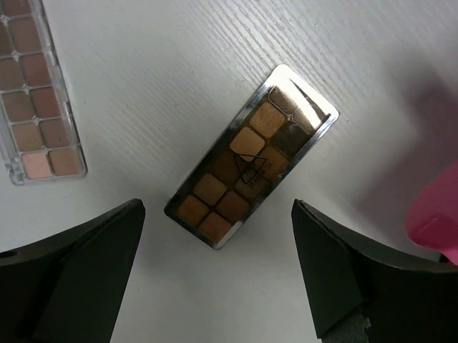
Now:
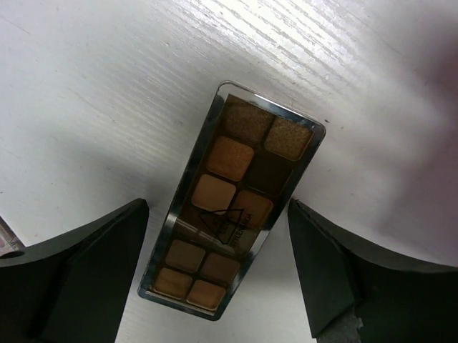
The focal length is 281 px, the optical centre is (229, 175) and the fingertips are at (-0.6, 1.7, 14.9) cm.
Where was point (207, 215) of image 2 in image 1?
[238, 158]
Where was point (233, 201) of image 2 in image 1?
[260, 152]
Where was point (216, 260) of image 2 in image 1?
[232, 198]
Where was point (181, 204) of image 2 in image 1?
[222, 145]
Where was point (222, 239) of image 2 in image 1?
[245, 179]
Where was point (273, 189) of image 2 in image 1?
[289, 152]
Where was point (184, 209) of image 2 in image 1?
[223, 149]
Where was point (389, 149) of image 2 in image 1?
[375, 145]
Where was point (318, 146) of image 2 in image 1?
[328, 129]
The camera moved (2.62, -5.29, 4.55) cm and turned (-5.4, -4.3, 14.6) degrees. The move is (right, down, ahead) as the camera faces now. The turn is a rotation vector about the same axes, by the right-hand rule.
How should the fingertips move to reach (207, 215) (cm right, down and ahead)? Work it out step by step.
Same point in image 1: (238, 158)
Lens distortion: small
Without the rotation = (238, 158) rotated by (5.4, 4.3, -14.6) degrees = (251, 127)
Shift in y = 127 − 215 = -88 px
Pixels from centre = 127 − 175 = -48 px
Depth = (focal length × move down − pixels from centre × move ahead) ÷ shift = (281 × (-5.29) − (-48) × 4.55) ÷ (-88) = (-1486.49 − (-218.4)) ÷ (-88) = -1268.09 ÷ (-88) = 14.4 cm
Right of the camera = (x − centre x) × depth ÷ focal length = (207 − 229) × 14.4 ÷ 281 = -1.1 cm
Down from the camera = (y − centre y) × depth ÷ focal length = (215 − 175) × 14.4 ÷ 281 = 2.0 cm
From the fingertips = (right, down, depth) − fingertips = (-1.1, 2.0, 14.4) − (-0.6, 1.7, 14.9) = (-0.5, 0.3, -0.5) cm
Between the fingers? yes
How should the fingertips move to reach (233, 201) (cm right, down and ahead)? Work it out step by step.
Same point in image 1: (260, 152)
Lens distortion: small
Without the rotation = (260, 152) rotated by (5.4, 4.3, -14.6) degrees = (272, 115)
Shift in y = 115 − 201 = -86 px
Pixels from centre = 115 − 175 = -60 px
Depth = (focal length × move down − pixels from centre × move ahead) ÷ shift = (281 × (-5.29) − (-60) × 4.55) ÷ (-86) = (-1486.49 − (-273)) ÷ (-86) = -1213.49 ÷ (-86) = 14.1 cm
Right of the camera = (x − centre x) × depth ÷ focal length = (233 − 229) × 14.1 ÷ 281 = 0.2 cm
Down from the camera = (y − centre y) × depth ÷ focal length = (201 − 175) × 14.1 ÷ 281 = 1.3 cm
From the fingertips = (right, down, depth) − fingertips = (0.2, 1.3, 14.1) − (-0.6, 1.7, 14.9) = (0.8, -0.4, -0.8) cm
Between the fingers? yes
